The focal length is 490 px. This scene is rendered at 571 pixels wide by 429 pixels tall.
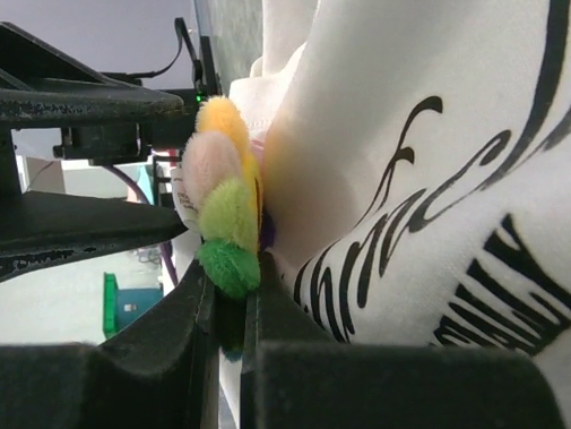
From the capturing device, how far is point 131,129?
46.7 cm

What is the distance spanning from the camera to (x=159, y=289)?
2873mm

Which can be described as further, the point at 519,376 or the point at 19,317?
the point at 19,317

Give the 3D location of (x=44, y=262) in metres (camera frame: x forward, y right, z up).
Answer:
(0.126, -0.063, -0.012)

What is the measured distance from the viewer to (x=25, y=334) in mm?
2942

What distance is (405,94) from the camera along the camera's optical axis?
3.95 inches

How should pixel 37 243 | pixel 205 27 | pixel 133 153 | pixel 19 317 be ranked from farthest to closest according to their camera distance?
pixel 19 317, pixel 205 27, pixel 133 153, pixel 37 243

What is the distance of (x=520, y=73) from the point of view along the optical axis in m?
0.071

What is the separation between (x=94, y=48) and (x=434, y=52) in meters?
0.753

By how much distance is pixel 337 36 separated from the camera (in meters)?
0.108

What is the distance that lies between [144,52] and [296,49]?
2.157ft

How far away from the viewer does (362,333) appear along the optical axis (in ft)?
0.268

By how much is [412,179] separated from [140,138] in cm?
42.1

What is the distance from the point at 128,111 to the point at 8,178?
0.259 feet

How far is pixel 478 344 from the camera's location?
0.200ft

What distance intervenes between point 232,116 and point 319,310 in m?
0.052

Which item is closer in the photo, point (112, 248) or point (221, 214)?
point (221, 214)

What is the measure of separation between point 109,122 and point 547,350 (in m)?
0.104

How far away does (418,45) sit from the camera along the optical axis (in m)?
0.093

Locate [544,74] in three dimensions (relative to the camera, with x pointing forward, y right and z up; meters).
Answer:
(0.065, 0.034, 0.018)

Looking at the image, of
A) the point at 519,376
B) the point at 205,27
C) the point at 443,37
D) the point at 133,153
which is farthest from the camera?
the point at 205,27

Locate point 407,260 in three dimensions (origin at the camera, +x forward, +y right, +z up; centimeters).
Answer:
(6.5, 1.6, -0.6)

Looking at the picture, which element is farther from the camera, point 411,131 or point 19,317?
point 19,317
